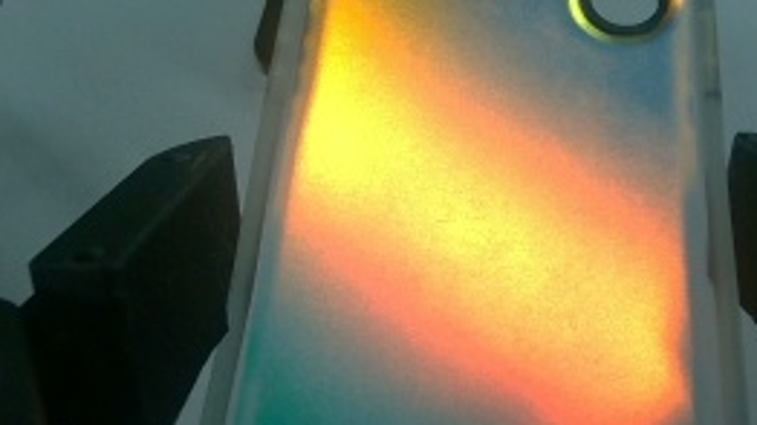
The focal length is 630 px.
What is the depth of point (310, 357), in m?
0.08
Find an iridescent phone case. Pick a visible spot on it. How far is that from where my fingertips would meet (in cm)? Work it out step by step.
Where the fingertips would meet: at (485, 221), depth ≈ 11.2 cm
Iridescent phone case: at (481, 383), depth ≈ 7.9 cm
Forward = object depth − fingertip depth = 7.9 − 11.2 = -3.3 cm
Right of the fingertips ≈ -0.3 cm
Down from the fingertips ≈ 1.9 cm
Straight-line distance = √(forward² + right² + down²) = √((-3.3)² + (-0.3)² + 1.9²) = 3.8 cm
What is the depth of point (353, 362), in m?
0.08
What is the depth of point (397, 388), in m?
0.08
